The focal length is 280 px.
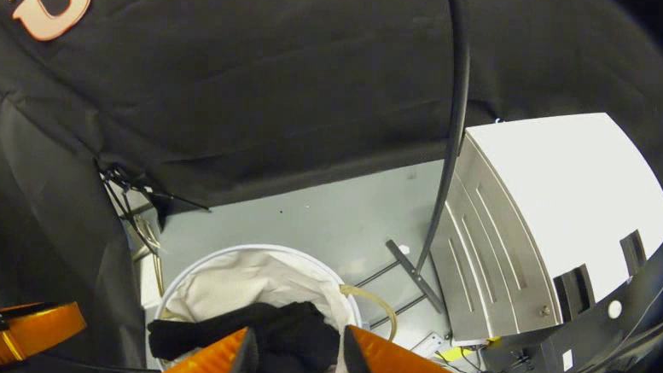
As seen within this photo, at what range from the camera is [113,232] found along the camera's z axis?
2.712 feet

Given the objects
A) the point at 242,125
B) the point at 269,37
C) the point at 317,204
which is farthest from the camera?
the point at 317,204

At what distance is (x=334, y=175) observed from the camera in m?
1.156

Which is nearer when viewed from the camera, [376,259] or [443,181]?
[443,181]

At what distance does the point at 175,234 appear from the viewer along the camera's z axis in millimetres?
1204

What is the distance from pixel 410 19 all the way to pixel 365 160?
2.153 ft

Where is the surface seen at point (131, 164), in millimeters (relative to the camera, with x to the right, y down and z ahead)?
(-802, -121, 888)

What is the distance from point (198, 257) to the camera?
110.9 centimetres

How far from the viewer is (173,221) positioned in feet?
4.106

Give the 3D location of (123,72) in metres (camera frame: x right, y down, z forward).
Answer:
(-0.599, -0.415, 0.567)

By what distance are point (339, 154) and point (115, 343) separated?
1.253 meters

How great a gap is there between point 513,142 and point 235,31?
71.4 cm

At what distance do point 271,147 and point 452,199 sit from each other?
64.8 centimetres

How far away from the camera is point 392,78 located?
798mm

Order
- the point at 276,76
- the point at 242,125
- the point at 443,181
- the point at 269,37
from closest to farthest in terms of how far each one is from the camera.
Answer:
the point at 443,181, the point at 269,37, the point at 276,76, the point at 242,125

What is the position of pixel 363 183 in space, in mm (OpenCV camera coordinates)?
(146, -18, 1214)

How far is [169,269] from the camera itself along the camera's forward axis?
42.88 inches

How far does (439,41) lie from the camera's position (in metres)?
0.694

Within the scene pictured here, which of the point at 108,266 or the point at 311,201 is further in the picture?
the point at 311,201

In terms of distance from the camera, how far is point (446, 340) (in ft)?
2.416

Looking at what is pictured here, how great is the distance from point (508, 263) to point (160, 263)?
55.09 inches

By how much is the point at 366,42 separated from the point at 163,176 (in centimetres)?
96.5

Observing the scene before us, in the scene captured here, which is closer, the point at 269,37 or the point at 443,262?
the point at 269,37
